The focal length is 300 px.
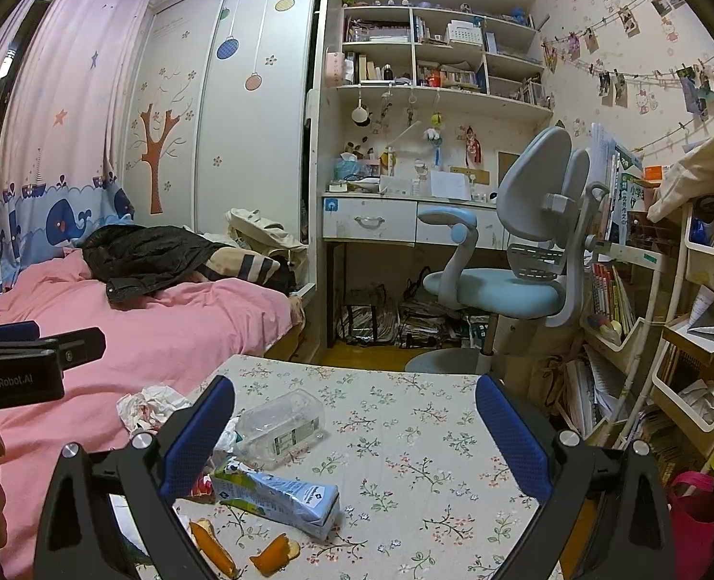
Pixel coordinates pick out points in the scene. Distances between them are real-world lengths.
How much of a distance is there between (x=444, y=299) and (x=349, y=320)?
90.0cm

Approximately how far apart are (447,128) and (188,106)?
1.488m

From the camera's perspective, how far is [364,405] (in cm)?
43.1

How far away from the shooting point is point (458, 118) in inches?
59.71

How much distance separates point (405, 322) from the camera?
5.184 feet

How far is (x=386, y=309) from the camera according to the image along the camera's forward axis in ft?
5.364

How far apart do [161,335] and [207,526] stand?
1.377 ft

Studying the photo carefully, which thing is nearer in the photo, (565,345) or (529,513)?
(529,513)

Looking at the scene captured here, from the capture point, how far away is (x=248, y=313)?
69.5 centimetres

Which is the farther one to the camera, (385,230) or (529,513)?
(385,230)

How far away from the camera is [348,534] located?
0.212m

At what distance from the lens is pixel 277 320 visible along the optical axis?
2.490 feet

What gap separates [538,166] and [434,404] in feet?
1.858

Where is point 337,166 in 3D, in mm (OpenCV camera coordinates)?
(-98, -645, 1452)

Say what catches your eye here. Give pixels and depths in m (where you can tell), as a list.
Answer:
- blue desk chair (513,271)
- carton (277,497): 0.210 m
- pink bag (695,517)
- bottle (282,428): 0.307 m

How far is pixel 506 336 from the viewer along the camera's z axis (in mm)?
1019

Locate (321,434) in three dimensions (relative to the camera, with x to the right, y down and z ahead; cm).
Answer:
(-4.8, 19.3, 36.2)

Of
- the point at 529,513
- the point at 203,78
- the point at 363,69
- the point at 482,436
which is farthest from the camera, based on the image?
the point at 363,69
